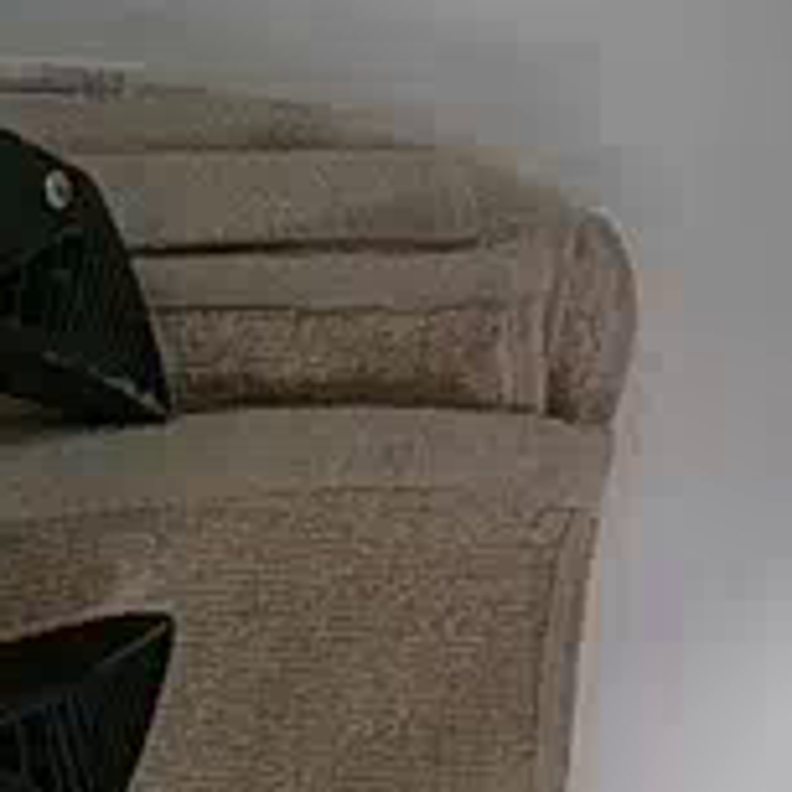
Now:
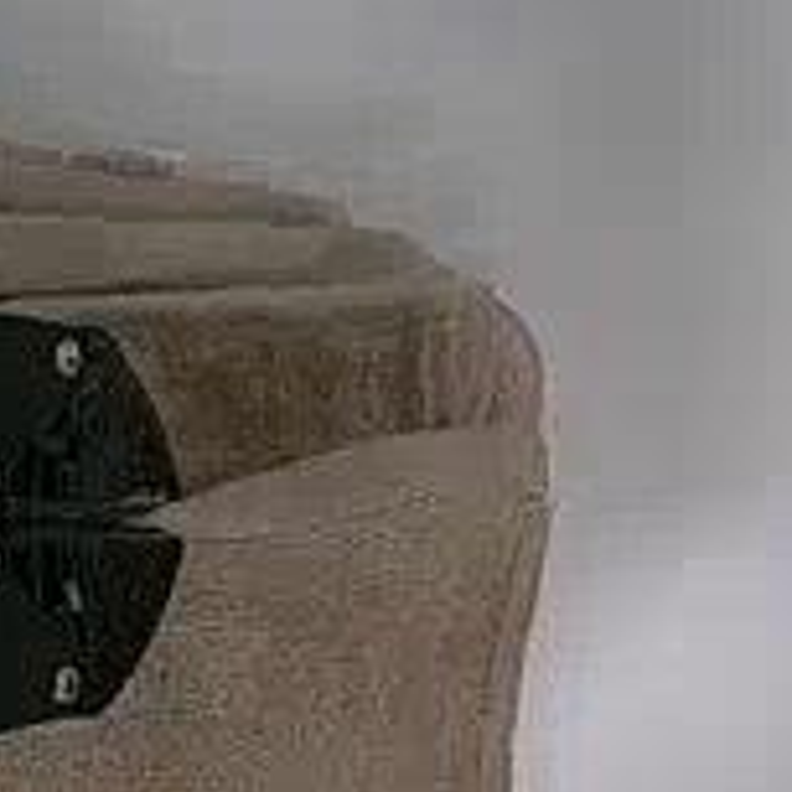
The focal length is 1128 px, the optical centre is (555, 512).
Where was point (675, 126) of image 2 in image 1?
out of view
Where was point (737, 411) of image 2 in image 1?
out of view
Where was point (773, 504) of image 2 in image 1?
out of view
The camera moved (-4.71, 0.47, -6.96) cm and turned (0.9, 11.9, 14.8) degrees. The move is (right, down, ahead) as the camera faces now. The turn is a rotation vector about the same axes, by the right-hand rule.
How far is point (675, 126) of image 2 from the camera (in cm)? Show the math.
Match in image 1: out of view, so can't triangulate
Estimated depth: about 36.4 cm
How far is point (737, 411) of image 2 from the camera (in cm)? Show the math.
Match in image 1: out of view, so can't triangulate
Estimated depth: about 39.4 cm
